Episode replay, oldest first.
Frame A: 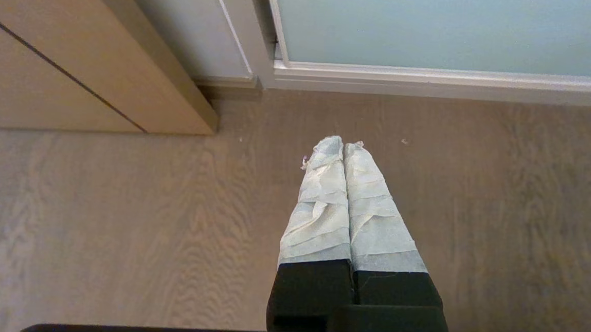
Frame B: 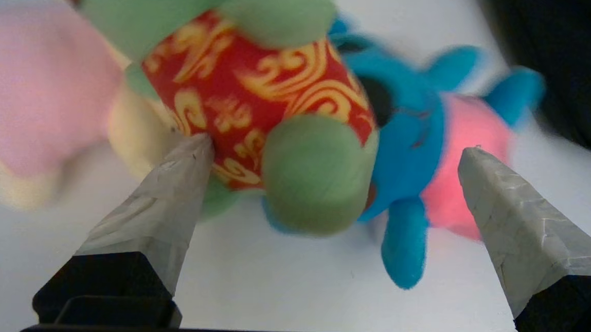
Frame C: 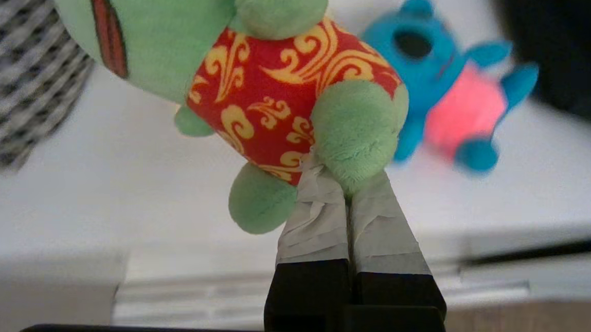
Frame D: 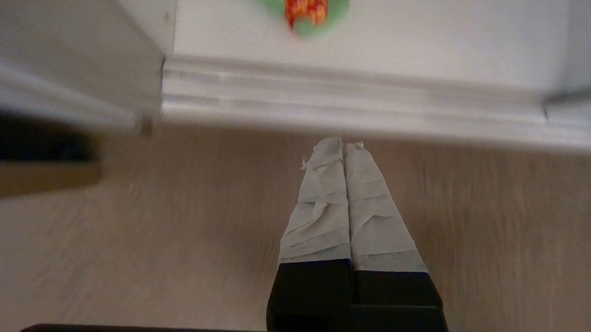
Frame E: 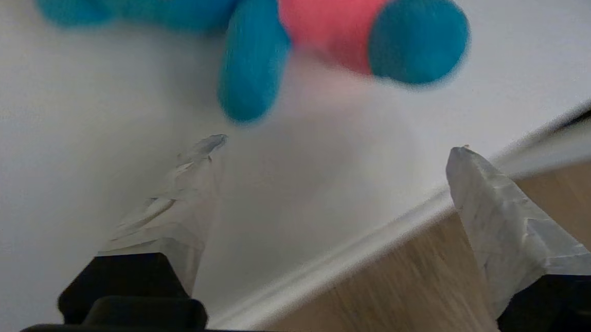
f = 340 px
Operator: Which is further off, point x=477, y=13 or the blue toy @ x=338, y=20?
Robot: point x=477, y=13
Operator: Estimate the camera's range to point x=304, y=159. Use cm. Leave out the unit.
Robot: 16.8
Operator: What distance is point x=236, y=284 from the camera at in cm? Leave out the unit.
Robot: 15.2
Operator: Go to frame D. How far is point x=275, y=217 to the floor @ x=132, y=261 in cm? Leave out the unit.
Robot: 27.5
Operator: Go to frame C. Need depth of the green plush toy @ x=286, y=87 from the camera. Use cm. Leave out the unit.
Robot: 11.8
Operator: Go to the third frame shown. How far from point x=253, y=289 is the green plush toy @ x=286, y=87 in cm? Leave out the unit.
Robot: 67.9
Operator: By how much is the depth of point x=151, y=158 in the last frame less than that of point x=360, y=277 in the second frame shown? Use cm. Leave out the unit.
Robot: 6.3
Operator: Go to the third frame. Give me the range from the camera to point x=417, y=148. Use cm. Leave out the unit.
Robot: 35.1
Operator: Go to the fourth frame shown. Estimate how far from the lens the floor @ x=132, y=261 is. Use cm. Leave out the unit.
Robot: 64.0
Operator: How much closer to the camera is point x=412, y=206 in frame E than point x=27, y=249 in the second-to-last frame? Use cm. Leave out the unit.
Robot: 43.9
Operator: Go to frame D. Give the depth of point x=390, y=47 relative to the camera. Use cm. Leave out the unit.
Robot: 63.4
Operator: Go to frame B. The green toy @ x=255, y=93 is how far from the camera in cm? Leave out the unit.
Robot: 12.0
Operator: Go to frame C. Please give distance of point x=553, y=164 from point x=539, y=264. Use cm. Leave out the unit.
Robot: 27.4
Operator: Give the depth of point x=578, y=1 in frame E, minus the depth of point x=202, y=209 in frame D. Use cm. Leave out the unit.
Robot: -42.4
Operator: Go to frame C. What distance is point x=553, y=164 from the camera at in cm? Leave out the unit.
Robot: 36.6
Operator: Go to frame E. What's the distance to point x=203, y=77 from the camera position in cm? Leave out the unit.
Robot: 17.1
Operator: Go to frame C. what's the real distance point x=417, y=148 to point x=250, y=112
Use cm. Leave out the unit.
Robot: 26.5
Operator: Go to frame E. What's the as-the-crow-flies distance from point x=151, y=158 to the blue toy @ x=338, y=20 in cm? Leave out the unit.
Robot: 10.1
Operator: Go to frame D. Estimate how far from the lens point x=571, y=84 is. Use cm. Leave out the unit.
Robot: 66.8
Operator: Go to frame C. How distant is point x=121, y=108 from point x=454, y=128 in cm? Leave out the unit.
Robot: 30.9
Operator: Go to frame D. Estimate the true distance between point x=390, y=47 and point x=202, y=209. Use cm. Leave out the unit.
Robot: 47.2
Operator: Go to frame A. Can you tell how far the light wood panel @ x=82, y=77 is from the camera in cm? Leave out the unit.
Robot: 52.6
